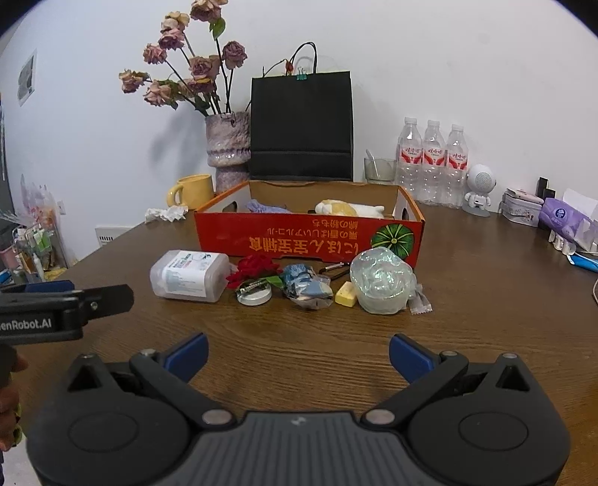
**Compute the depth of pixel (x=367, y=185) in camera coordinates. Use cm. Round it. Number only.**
54

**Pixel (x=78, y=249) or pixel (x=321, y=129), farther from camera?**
pixel (x=78, y=249)

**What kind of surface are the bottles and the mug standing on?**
A brown wooden table

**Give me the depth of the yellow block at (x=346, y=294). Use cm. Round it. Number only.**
30

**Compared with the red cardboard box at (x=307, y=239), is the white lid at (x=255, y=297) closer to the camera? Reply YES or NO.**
YES.

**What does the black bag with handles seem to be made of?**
Paper

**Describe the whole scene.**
A dark brown wooden table stands against a pale wall, with a red open box in the middle and a clear container, a red item, a yellow block and a clear plastic-wrapped item in front of it. Behind the box are a vase of dried-looking pink flowers, a black bag, a yellow mug and three water bottles. Black gripper parts with blue pads show at the bottom of the view.

